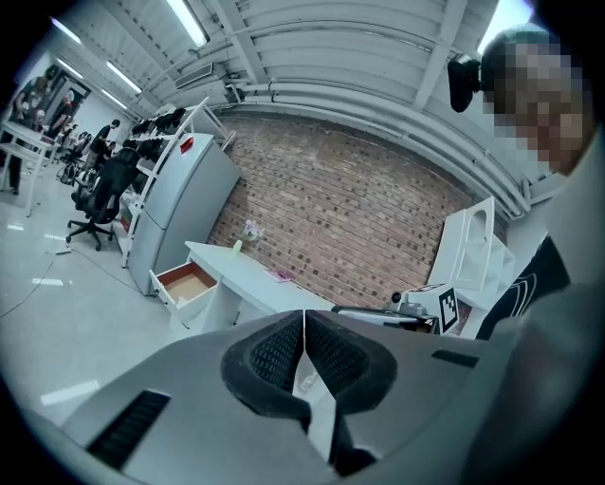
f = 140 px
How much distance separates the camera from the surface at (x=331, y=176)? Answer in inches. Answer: 53.1
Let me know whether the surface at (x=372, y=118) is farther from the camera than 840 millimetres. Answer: Yes.
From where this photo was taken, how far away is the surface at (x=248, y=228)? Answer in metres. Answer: 1.160
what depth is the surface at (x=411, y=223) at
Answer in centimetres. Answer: 116.7
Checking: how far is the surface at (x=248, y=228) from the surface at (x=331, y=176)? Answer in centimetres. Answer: 94.7
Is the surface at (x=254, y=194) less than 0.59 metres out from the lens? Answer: No.
